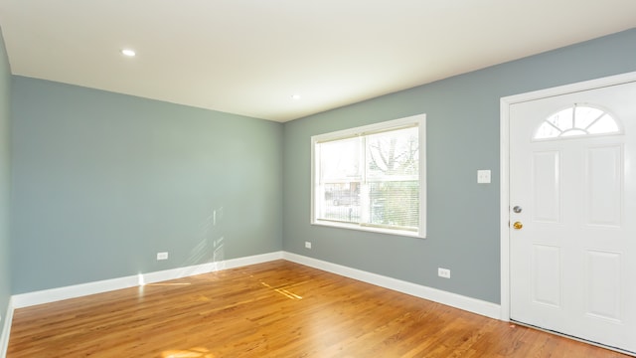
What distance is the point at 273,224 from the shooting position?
5887mm

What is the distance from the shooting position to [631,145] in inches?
99.3

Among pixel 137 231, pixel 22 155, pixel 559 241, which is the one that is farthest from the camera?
pixel 137 231

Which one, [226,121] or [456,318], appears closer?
[456,318]

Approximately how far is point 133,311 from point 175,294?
58 centimetres

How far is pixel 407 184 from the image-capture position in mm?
4078

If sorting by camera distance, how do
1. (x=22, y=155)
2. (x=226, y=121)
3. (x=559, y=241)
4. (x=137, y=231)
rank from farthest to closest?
1. (x=226, y=121)
2. (x=137, y=231)
3. (x=22, y=155)
4. (x=559, y=241)

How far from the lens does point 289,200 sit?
233 inches

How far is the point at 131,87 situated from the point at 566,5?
4470mm

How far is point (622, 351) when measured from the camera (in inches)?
99.3

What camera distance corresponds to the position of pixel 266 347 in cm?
263

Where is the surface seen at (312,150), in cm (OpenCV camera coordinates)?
(-10, -49, 546)

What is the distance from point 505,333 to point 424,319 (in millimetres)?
704

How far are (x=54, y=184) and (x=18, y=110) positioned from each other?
35.2 inches

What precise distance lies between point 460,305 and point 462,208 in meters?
1.07

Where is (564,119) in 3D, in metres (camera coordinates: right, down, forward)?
(2.25, -0.54, 2.86)

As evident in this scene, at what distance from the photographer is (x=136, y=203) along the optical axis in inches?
171

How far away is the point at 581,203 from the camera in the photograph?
2.75m

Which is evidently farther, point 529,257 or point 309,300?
point 309,300

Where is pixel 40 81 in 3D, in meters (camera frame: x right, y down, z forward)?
(-3.27, -1.15, 3.68)

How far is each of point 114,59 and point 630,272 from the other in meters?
4.96

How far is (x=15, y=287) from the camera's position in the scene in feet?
11.4

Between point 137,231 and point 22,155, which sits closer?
point 22,155
